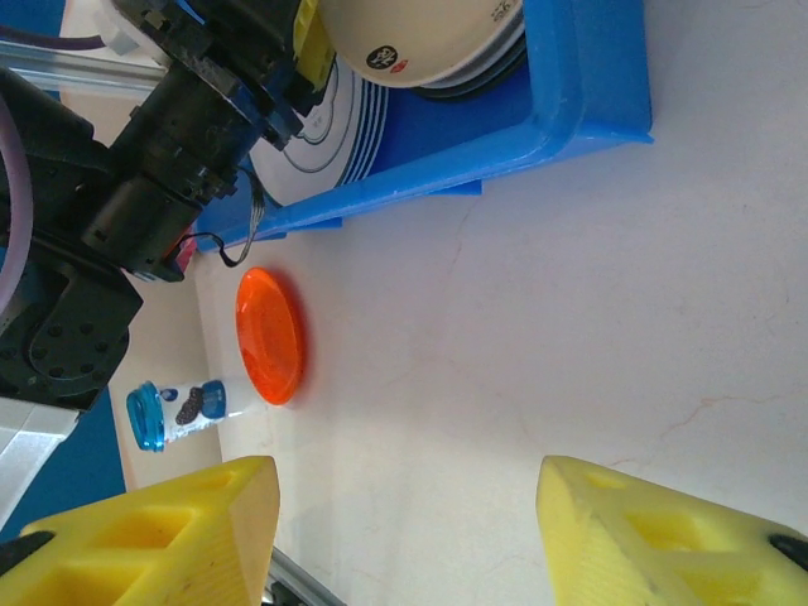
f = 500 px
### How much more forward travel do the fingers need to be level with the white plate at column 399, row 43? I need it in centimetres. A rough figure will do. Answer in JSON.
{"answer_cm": 24}

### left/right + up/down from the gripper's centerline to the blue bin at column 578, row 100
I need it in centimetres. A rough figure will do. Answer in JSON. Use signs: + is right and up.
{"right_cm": 5, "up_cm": 6}

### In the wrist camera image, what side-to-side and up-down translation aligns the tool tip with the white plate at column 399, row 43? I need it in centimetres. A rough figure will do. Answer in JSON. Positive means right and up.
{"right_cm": -1, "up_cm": 8}

